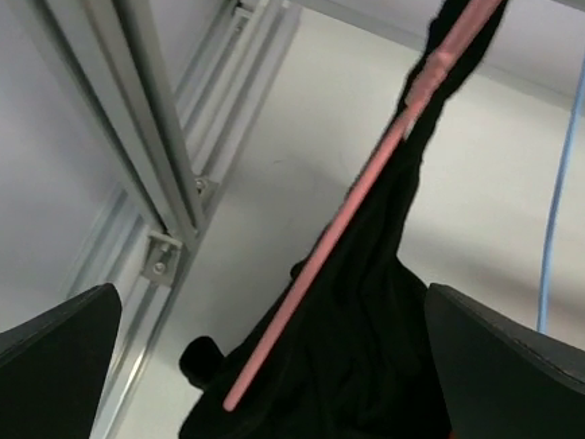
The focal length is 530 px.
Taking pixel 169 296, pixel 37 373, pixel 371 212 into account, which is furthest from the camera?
pixel 169 296

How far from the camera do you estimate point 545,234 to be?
615 mm

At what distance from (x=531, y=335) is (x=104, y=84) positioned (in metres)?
0.20

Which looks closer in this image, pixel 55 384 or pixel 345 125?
pixel 55 384

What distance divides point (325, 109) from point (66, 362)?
559 mm

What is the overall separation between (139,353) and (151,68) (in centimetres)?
33.1

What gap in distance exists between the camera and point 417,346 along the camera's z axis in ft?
1.69

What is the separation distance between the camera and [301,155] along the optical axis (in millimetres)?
618

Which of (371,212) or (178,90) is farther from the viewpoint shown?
(178,90)

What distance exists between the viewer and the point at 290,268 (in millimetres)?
578

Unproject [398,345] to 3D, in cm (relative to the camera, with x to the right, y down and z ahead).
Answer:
(10.2, 12.2, 51.2)

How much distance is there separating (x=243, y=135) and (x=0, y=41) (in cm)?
28.2

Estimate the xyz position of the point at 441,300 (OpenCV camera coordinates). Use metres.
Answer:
(0.038, 0.021, 0.137)

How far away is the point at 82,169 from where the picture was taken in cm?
53.1

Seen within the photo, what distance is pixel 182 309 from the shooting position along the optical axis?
0.56m

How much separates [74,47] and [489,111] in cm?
56.0

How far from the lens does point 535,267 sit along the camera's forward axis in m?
0.60

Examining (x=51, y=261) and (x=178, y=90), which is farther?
(x=178, y=90)

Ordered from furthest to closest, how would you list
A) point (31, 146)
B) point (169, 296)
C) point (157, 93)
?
point (169, 296) → point (31, 146) → point (157, 93)

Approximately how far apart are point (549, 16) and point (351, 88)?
0.23 meters

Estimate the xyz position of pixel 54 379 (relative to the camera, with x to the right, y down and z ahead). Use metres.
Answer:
(-0.049, 0.033, 0.105)

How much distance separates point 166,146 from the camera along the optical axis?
0.33 metres

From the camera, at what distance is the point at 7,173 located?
0.41 m
